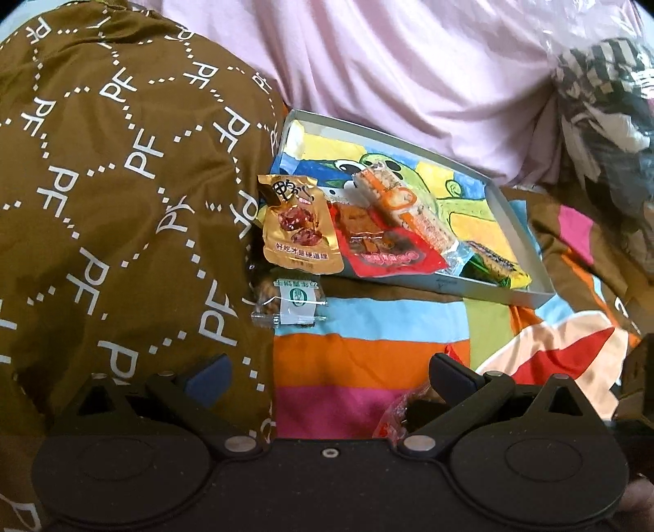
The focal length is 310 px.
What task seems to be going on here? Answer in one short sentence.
It looks like snack packets are being moved into or out of a tray with a gripper.
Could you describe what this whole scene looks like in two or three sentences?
A shallow tray with a colourful cartoon picture inside holds several snack packets, and it rests on rumpled, brightly patterned fabric. Another small clear packet with a pale label lies just outside the tray, with brown printed cloth to the left and pink cloth behind. Dark gripper parts fill the bottom of the view, and a plastic bag with dark contents sits at the upper right.
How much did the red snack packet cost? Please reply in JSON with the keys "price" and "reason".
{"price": null, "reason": "The photo doesn't show what was paid for the packet, so I can't tell."}
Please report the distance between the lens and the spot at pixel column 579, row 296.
about 34 cm
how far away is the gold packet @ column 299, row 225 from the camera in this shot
about 23 cm
